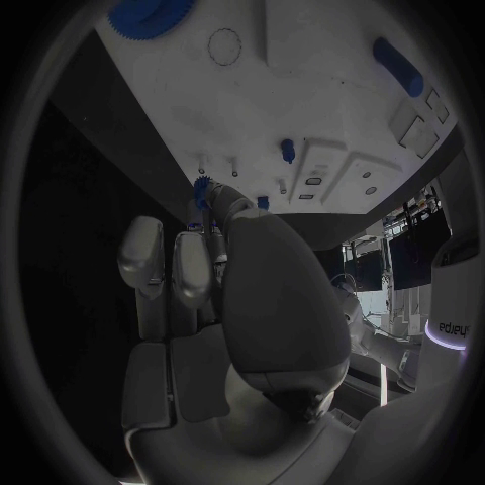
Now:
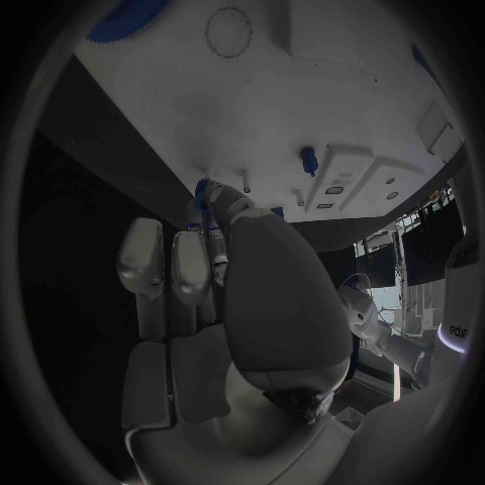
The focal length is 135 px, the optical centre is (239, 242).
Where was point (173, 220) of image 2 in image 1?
[167, 205]
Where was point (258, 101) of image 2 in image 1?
[245, 101]
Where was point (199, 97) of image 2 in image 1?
[200, 94]
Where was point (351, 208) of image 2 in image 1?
[331, 200]
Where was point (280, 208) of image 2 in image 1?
[266, 197]
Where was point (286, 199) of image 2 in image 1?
[271, 188]
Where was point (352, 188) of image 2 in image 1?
[330, 180]
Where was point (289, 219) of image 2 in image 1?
[274, 210]
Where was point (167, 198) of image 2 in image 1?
[164, 181]
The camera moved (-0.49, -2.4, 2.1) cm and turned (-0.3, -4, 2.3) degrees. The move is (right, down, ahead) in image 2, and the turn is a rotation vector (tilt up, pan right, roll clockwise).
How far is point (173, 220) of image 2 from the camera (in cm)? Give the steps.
In image 1: (167, 205)
Lens distortion: too large to triangulate
Estimated depth: about 24.6 cm
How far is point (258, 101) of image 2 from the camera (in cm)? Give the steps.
In image 1: (245, 101)
Lens distortion: too large to triangulate
Estimated depth: about 7.2 cm
